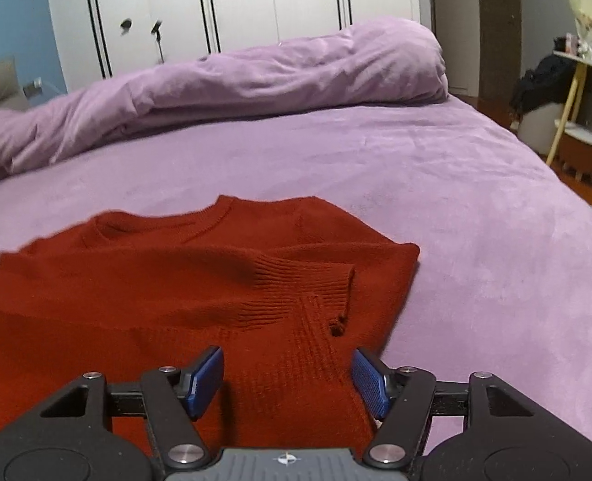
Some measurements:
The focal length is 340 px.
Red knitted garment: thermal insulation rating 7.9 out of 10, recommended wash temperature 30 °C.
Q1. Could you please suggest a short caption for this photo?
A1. Garment on a bed

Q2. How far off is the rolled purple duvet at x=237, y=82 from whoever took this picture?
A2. 67.7 cm.

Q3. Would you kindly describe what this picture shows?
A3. A partly folded red knitted garment lies on a bed with light purple bedding, with black and blue gripper fingers in the foreground and white cabinet doors behind.

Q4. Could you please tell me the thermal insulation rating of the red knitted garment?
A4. The red knitted garment's thermal insulation rating is 7.9 out of 10.

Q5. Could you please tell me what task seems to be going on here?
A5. Folding a garment

